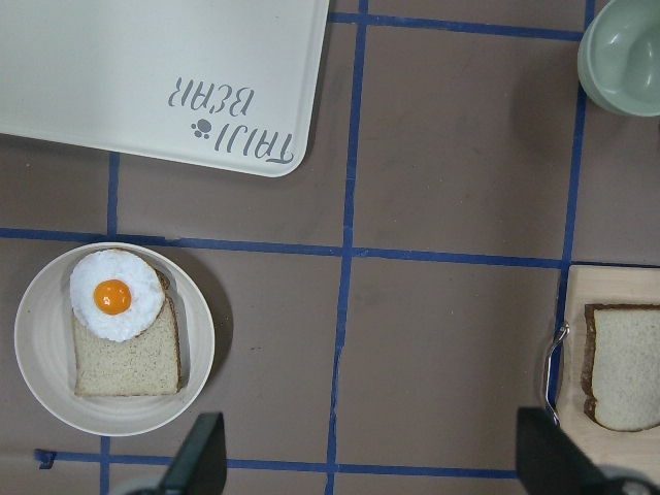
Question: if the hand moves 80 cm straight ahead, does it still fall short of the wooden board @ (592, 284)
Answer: No.

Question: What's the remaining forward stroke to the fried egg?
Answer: 31 cm.

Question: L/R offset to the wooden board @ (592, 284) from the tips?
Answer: Right 26 cm.

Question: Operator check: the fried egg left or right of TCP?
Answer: Left.

